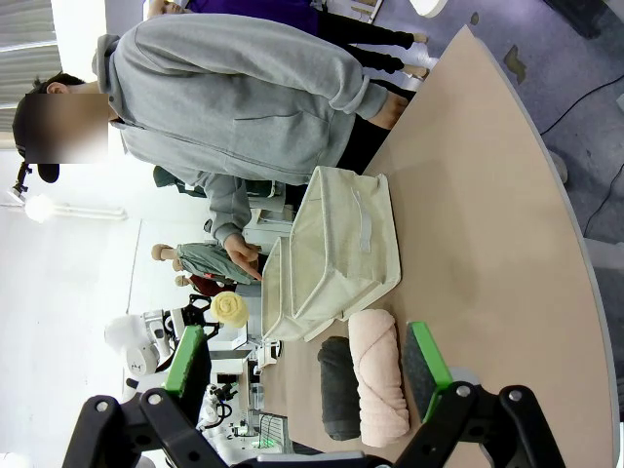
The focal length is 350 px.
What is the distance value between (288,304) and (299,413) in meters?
0.479

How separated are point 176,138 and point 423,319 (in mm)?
593

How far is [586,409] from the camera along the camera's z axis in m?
0.221

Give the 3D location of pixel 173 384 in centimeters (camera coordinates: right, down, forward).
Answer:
(-4.4, 4.5, 9.9)

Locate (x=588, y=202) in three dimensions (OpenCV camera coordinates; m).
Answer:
(0.885, -0.125, 0.890)

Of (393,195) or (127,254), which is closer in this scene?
(393,195)

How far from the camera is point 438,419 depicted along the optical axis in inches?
3.26

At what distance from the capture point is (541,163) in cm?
30.8

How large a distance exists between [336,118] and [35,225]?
5158mm

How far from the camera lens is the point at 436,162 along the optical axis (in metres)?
0.495

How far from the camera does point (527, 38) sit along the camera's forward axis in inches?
42.00

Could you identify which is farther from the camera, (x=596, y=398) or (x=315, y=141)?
(x=315, y=141)

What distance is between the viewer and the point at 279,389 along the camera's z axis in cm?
228.9

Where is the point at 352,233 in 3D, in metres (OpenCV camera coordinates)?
(0.062, -0.012, 0.563)

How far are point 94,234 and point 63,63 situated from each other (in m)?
2.737

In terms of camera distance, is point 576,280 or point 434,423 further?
point 576,280

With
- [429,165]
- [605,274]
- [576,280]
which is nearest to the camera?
[576,280]

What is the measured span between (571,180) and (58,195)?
17.770ft

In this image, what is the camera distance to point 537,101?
41.96 inches

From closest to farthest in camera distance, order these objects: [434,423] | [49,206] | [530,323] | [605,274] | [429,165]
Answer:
[434,423], [530,323], [429,165], [605,274], [49,206]

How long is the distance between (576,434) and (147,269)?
504.3 centimetres

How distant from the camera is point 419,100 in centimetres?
54.6

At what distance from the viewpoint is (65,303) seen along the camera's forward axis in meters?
3.780
